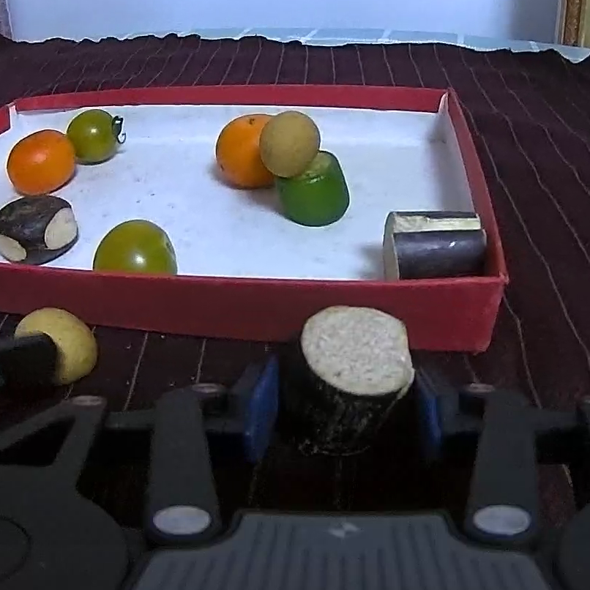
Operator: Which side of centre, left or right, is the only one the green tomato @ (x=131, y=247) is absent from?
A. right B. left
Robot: A
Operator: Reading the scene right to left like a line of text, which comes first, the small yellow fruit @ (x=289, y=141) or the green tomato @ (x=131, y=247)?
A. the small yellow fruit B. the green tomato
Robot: A
